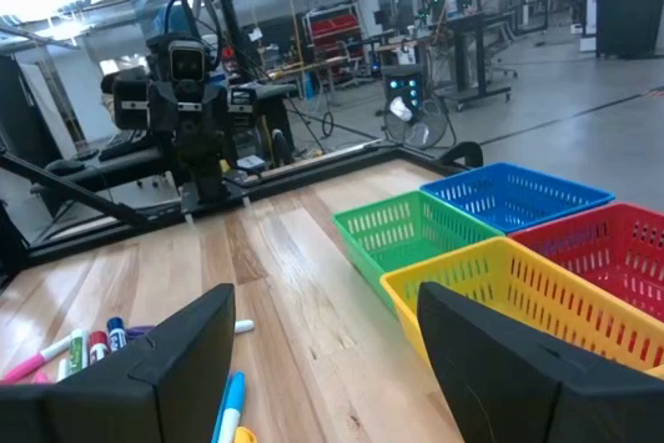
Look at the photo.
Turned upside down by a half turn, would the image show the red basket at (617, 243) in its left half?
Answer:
Yes.
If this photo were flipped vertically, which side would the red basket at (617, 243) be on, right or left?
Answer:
Right.
